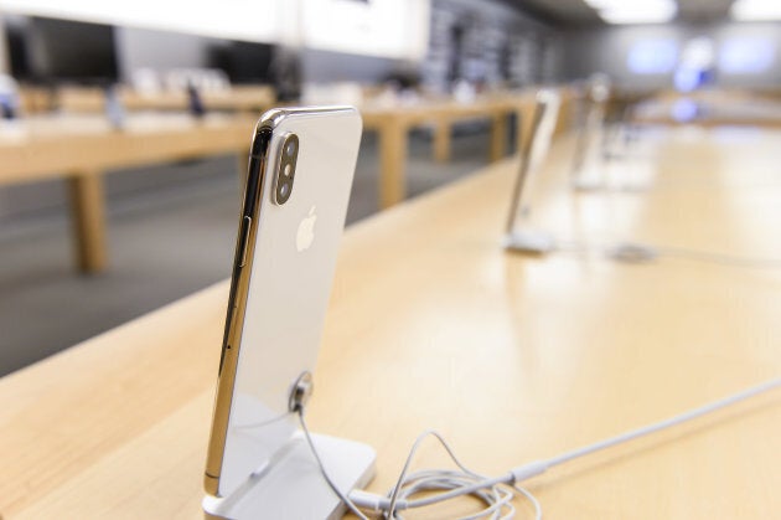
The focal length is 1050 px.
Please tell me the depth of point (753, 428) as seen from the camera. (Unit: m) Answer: 0.465m
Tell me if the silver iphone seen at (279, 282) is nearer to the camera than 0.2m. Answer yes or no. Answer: no
